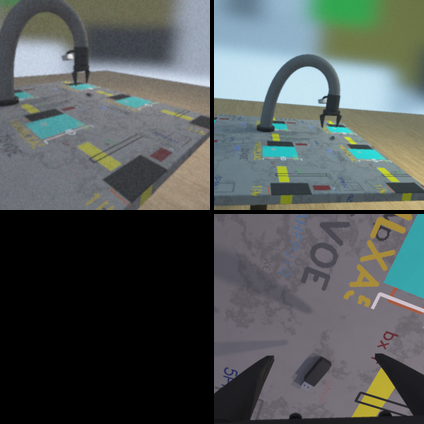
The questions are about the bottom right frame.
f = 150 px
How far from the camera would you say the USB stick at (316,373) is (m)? 0.176
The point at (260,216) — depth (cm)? 13.2
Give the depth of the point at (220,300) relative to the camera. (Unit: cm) 15.5
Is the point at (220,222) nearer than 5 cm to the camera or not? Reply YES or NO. NO
